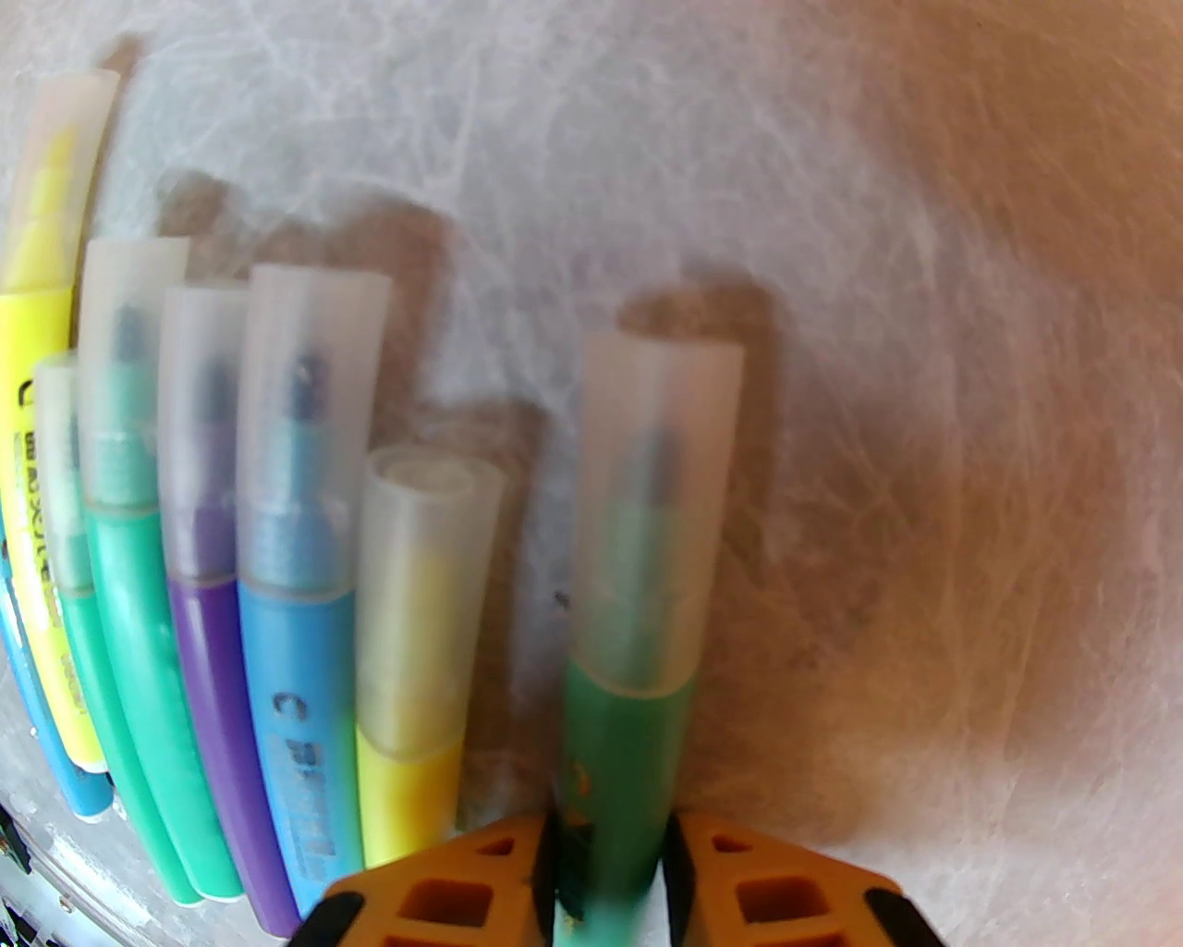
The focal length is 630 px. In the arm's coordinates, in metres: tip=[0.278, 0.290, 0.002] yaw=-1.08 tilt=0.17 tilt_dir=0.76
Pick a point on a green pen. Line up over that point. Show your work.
Green pen: pixel (659, 402)
Going straight down, the gripper lands at: (610, 817)
Offset right in the picture ≈ 0.004 m
Offset up in the picture ≈ 0.066 m
Picture right, in the arm's axes = (cos(yaw), sin(yaw)) = (cos(-1.08), sin(-1.08)) = (0.471, -0.882)
Picture up, in the arm's axes = (-sin(yaw), cos(yaw)) = (0.882, 0.471)
Move = offset right × picture right + offset up × picture up = 0.004 × (0.471, -0.882) + 0.066 × (0.882, 0.471) = (0.060, 0.028) m
Target = tip + move = (0.278, 0.290) + (0.060, 0.028) = (0.338, 0.318) m
Distance to move = √(0.060² + 0.028²) = 0.066 m
Lined up already (within 0.02 m)? 0.066 ≥ 0.02, so no
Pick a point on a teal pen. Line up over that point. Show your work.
Teal pen: pixel (129, 274)
Going straight down, the gripper lands at: (610, 817)
Offset right in the picture ≈ -0.062 m
Offset up in the picture ≈ 0.085 m
Picture right, in the arm's axes = (cos(yaw), sin(yaw)) = (cos(-1.08), sin(-1.08)) = (0.471, -0.882)
Picture up, in the arm's axes = (-sin(yaw), cos(yaw)) = (0.882, 0.471)
Move = offset right × picture right + offset up × picture up = -0.062 × (0.471, -0.882) + 0.085 × (0.882, 0.471) = (0.046, 0.095) m
Target = tip + move = (0.278, 0.290) + (0.046, 0.095) = (0.324, 0.385) m
Distance to move = √(0.046² + 0.095²) = 0.106 m
Lined up already (within 0.02 m)? 0.106 ≥ 0.02, so no
